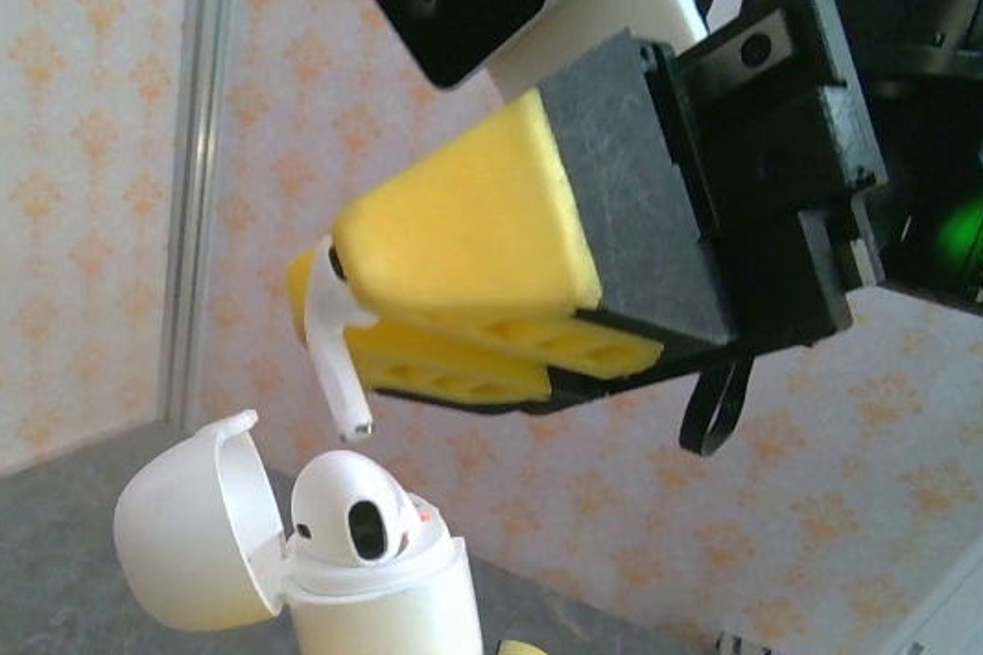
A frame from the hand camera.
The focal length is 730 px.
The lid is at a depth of 0.069 metres.
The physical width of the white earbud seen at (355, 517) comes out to 0.013 metres.
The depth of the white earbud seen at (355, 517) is 0.073 metres.
